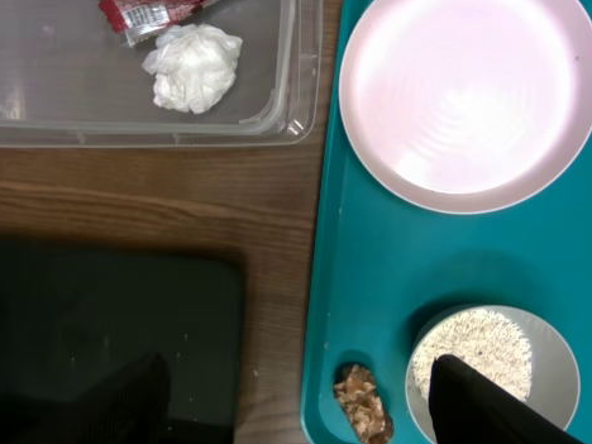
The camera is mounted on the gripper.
If the gripper closed right now aiming at the white tissue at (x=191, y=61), on which side of the white tissue, from the camera's view, would the gripper close, left or right? -> right
Is it false that the white tissue sits right of the photo's centre? -> yes
If we cropped this photo down to only its left half, would the white plate at (x=472, y=77) still be in it? -> no
